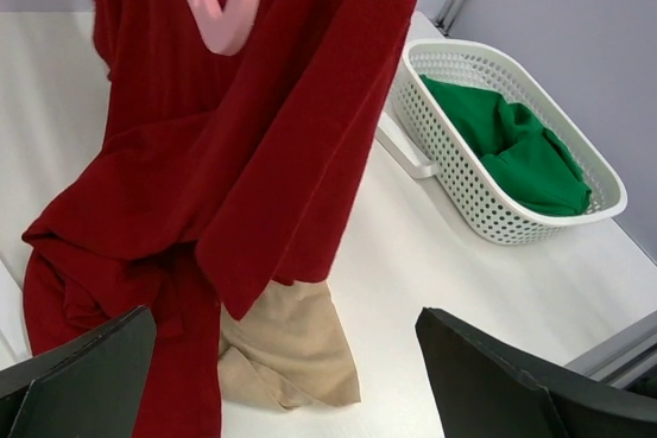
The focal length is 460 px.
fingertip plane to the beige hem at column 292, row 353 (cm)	14
